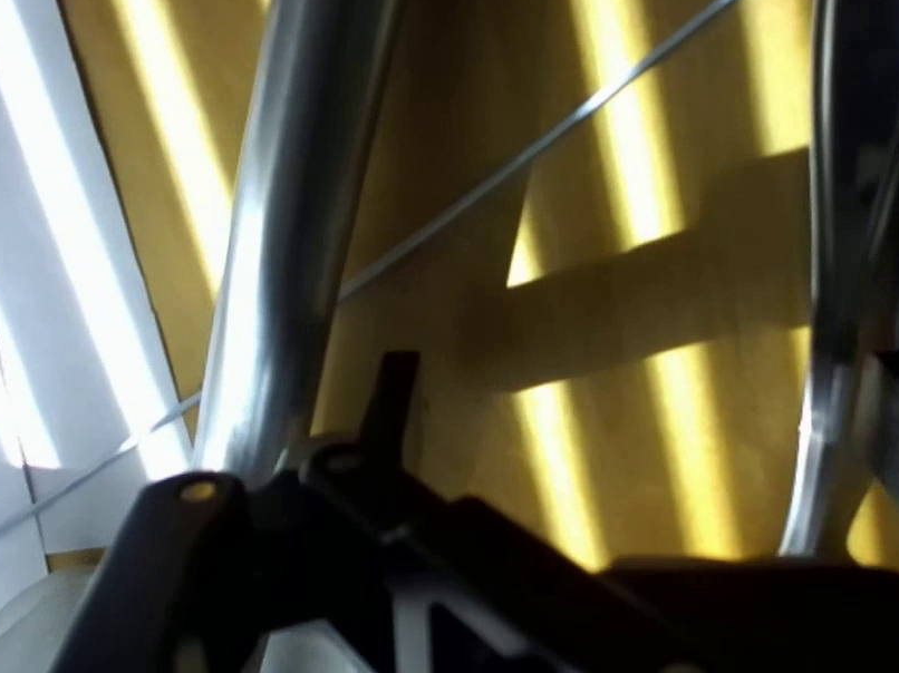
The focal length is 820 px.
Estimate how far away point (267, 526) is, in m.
0.110
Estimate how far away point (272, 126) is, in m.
0.134
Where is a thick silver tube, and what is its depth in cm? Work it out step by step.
Pixel: (307, 149)
Edge pixels: (240, 155), (362, 181)
Size in pixels = sqrt((362 - 240)^2 + (181 - 155)^2) = 125 px
True size: about 2.0 cm
Depth = focal length * true size / size in pixels = 820 * 2.0 / 125 = 13.1 cm
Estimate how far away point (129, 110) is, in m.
0.161
